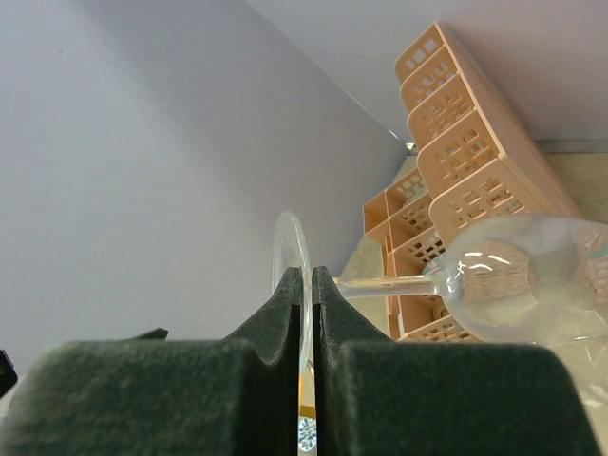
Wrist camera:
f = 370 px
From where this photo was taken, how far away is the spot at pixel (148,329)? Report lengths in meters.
~0.77 meters
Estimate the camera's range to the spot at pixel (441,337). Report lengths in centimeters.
~53 centimeters
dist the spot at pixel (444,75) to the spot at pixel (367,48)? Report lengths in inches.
~9 inches
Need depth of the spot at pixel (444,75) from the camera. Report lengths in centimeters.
~50 centimeters
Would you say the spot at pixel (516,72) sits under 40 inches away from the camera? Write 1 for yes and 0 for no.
1
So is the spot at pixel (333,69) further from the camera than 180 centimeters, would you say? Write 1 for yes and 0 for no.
0
